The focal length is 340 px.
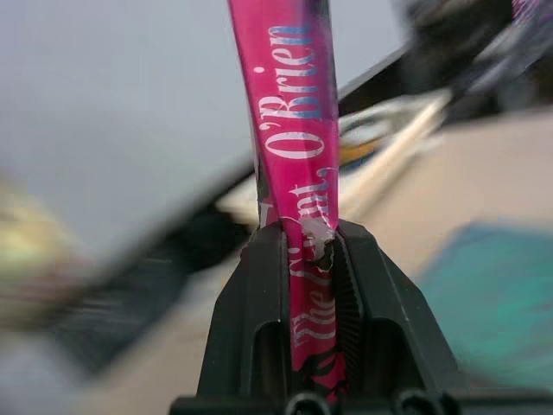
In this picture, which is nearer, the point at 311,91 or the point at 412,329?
the point at 412,329

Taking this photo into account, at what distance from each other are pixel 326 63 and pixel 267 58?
0.015 m

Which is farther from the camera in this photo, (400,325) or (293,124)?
(293,124)

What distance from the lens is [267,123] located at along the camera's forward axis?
3.46 inches

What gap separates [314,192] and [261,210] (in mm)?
17

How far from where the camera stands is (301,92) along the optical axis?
0.088 m

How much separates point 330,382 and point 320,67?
0.083 m

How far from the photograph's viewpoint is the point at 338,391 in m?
0.087

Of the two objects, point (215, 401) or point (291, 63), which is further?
point (291, 63)

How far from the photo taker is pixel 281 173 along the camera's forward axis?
0.088m

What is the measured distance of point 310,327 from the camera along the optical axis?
0.294ft

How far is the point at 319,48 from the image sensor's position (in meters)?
0.088

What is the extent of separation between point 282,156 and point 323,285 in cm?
3.5

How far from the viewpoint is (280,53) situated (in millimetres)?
87

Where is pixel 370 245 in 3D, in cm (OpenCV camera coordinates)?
(2.1, 0.8, 7.8)

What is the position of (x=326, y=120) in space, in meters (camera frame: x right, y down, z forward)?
(0.013, -0.023, 0.089)

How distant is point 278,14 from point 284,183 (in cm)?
4.4

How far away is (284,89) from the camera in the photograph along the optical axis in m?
0.087

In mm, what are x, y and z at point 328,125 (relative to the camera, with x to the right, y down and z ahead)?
(14, -22, 90)

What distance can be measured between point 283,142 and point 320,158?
0.42 inches

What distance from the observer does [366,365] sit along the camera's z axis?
0.066 meters
